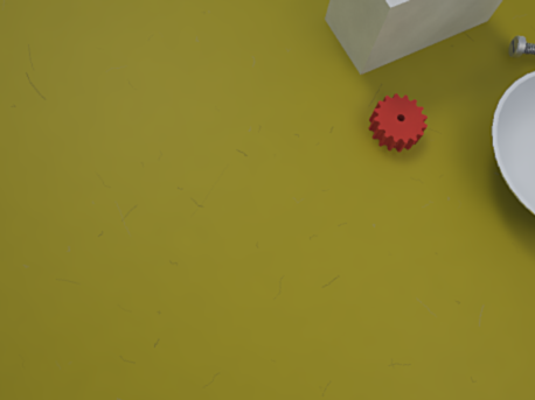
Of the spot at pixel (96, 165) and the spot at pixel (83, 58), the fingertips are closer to the spot at pixel (96, 165).
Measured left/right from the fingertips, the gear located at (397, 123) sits 7.1 cm to the right.
